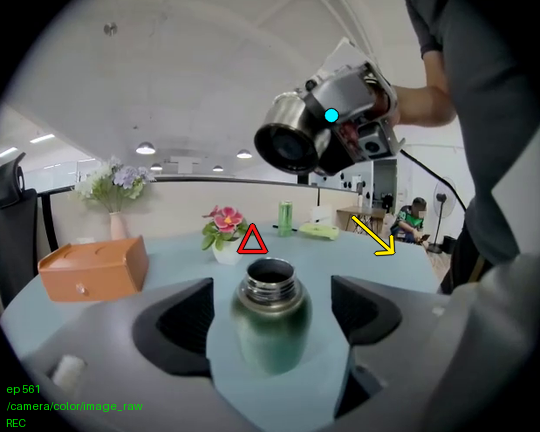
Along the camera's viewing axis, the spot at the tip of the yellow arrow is 34.4 centimeters out.
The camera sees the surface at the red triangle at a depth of 51.7 centimeters.
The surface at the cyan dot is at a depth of 7.7 centimeters.
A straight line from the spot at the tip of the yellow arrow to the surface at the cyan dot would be 49.9 centimeters long.
